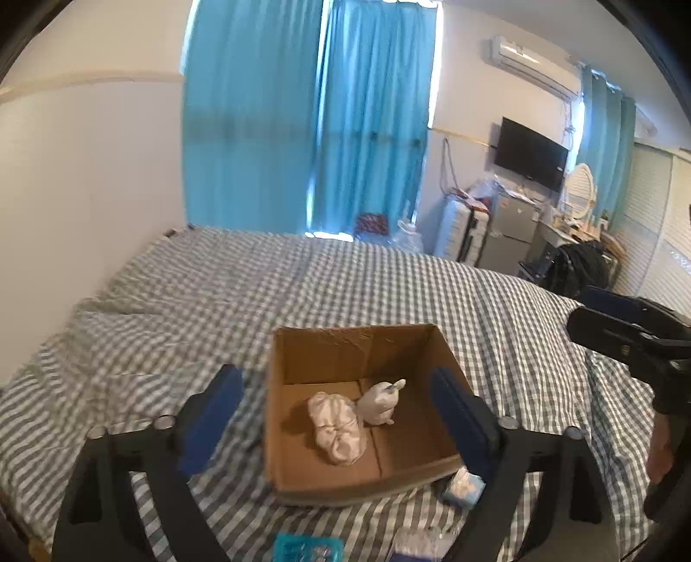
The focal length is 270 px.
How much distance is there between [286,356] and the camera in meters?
0.315

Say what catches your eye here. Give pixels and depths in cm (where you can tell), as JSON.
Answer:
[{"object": "white plush toy", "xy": [380, 402], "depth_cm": 28.2}, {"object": "blue-and-white tissue pack", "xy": [464, 486], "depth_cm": 21.8}, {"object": "crumpled white cloth", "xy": [337, 426], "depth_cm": 26.5}, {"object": "teal packet", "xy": [309, 549]}, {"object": "open cardboard box", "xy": [277, 415]}, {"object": "TV", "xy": [529, 156], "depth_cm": 146.9}]

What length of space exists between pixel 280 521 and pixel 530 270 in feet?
5.554

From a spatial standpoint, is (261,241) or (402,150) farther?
(402,150)

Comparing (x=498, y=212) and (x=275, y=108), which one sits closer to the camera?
(x=275, y=108)

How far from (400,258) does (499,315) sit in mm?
265

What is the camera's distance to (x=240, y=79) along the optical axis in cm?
77.2

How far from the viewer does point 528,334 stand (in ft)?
1.401

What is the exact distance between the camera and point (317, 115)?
5.855 ft

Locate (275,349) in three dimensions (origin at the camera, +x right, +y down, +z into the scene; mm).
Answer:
(-64, 58, 275)

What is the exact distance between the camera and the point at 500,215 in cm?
153.8

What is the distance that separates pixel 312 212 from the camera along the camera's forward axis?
7.328ft

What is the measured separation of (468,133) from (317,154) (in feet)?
4.095

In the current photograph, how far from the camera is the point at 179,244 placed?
58.4 centimetres

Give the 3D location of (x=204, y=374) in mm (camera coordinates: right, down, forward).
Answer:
(-180, 108, 323)

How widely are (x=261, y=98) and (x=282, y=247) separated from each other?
90.5cm

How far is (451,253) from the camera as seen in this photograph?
175.1 cm

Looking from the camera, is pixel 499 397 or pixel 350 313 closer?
pixel 499 397
